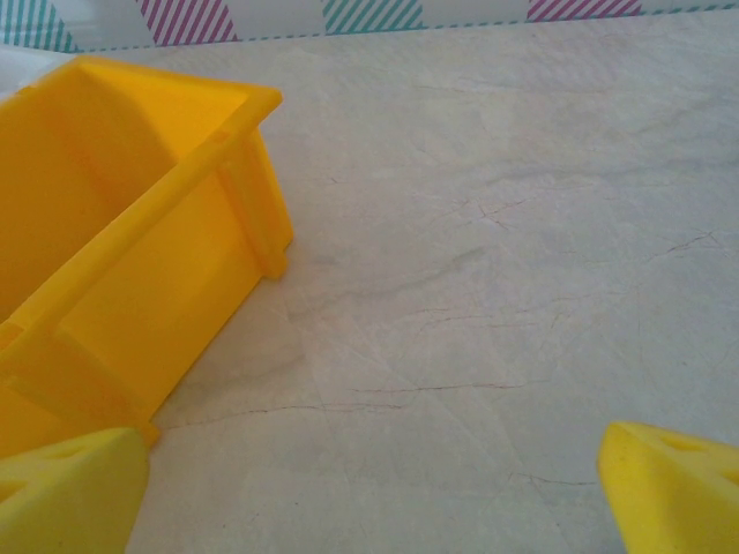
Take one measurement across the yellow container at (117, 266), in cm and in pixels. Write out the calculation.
Actual span ≈ 15.5 cm
Edge pixels: (146, 68), (146, 441)
Span in pixels = 441 - 68 = 373 px
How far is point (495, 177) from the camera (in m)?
0.24
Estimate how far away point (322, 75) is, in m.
0.34
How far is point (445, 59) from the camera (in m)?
0.34
